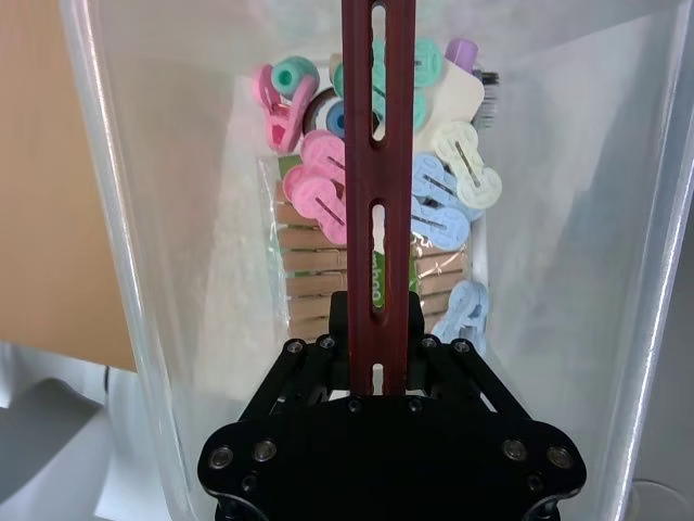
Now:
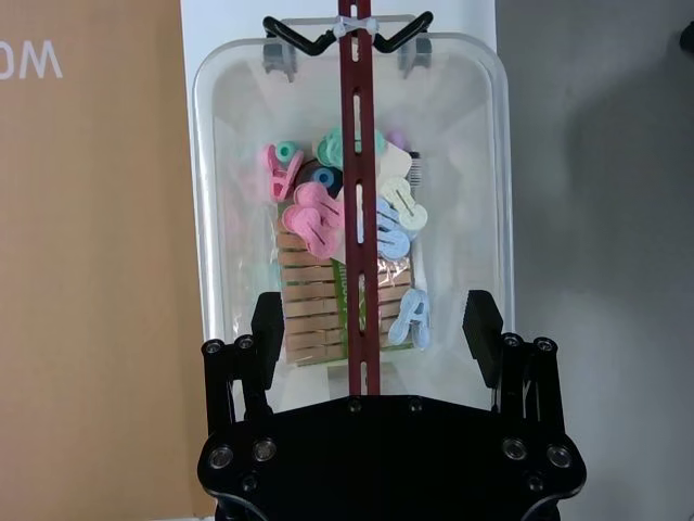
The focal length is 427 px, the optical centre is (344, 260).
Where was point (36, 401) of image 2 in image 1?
[35, 234]
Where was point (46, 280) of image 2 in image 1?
[56, 113]
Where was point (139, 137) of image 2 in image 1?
out of view
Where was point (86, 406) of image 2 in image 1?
[83, 254]
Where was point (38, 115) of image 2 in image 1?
out of view
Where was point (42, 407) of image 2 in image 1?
[41, 242]
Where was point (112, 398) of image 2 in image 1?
[109, 255]
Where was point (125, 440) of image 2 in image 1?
[116, 296]
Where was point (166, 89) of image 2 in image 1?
out of view
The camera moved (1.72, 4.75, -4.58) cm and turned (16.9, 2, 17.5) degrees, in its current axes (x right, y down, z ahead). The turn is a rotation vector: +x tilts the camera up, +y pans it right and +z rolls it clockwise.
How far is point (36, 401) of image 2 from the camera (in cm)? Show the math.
Same point in image 1: (35, 234)
Lens distortion: small
Corrected for the turn = (35, 234) rotated by (-16.9, -2, -17.5) degrees = (19, 468)
Shift in y = 468 − 401 = 67 px
Pixels from centre = 468 − 260 = 208 px
Depth = (focal length × move down − pixels from centre × move ahead) ÷ shift = (427 × 4.75 − 208 × (-4.58)) ÷ 67 = (2028.25 − (-952.64)) ÷ 67 = 2980.89 ÷ 67 = 44.5 cm
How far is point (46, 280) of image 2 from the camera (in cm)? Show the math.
Same point in image 1: (56, 113)
Lens distortion: small
Corrected for the turn = (56, 113) rotated by (-16.9, -2, -17.5) degrees = (30, 334)
Shift in y = 334 − 280 = 54 px
Pixels from centre = 334 − 260 = 74 px
Depth = (focal length × move down − pixels from centre × move ahead) ÷ shift = (427 × 4.75 − 74 × (-4.58)) ÷ 54 = (2028.25 − (-338.92)) ÷ 54 = 2367.17 ÷ 54 = 43.8 cm
